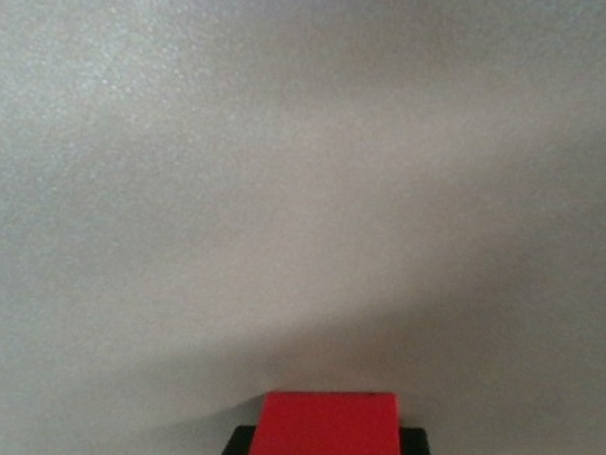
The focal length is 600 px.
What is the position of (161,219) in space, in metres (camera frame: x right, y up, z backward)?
(-0.033, 0.002, -0.144)

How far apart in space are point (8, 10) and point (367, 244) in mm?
92

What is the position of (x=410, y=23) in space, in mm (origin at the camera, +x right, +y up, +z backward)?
(23, 42, -125)

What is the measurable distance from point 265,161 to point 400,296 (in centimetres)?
4.5

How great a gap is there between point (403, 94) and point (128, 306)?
0.084m

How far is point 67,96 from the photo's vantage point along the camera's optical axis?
0.454ft

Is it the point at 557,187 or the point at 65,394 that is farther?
the point at 65,394

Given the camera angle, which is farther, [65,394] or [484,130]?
[65,394]

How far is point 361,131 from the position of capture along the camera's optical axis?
0.133 metres

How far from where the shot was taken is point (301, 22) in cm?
12.8

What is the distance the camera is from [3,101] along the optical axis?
0.460 ft

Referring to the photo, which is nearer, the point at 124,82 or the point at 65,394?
the point at 124,82

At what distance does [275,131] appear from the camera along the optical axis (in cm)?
13.5

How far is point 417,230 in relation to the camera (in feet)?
0.452

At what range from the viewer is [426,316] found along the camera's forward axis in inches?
5.66

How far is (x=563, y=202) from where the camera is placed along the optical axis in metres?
0.132

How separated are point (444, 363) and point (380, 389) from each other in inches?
0.72

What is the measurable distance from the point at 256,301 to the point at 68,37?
0.071 meters

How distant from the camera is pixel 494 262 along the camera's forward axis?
13.8cm

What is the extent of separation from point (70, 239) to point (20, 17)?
0.162 feet

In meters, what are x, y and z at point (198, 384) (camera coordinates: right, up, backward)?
(-0.027, -0.041, -0.157)
